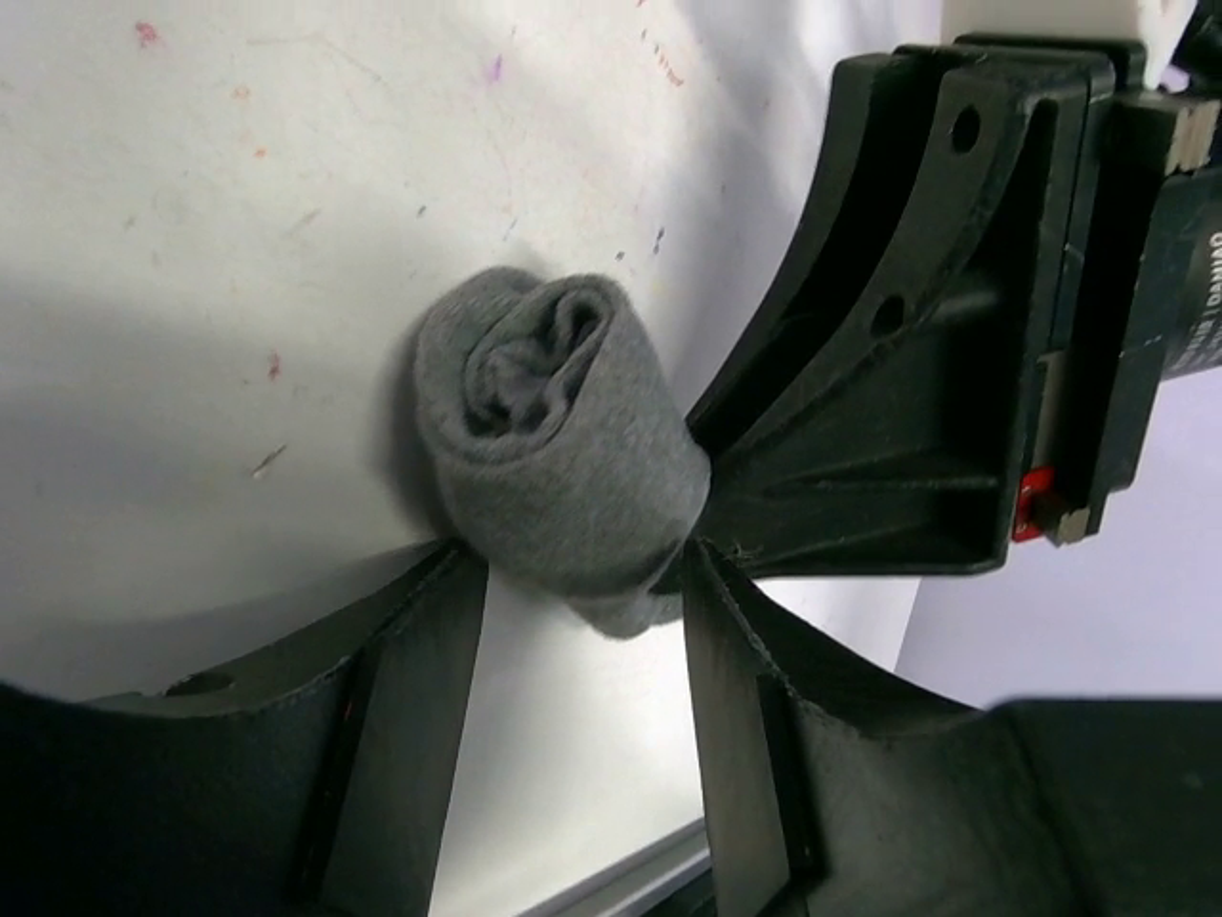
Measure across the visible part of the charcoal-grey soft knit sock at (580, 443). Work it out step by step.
True size ≈ 4.6 cm
Edge pixels: (446, 509), (672, 399)
Size in the image = sqrt((672 - 446)^2 + (509 - 399)^2) = 251 px
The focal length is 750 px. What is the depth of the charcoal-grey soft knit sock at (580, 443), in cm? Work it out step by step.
Depth = focal length * true size / size in the image = 750 * 4.6 / 251 = 13.7 cm
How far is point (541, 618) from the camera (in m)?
0.178
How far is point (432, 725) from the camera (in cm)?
11.1
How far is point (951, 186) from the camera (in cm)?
12.6
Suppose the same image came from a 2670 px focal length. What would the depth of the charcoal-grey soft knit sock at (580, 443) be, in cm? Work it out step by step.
Depth = focal length * true size / size in the image = 2670 * 4.6 / 251 = 48.9 cm
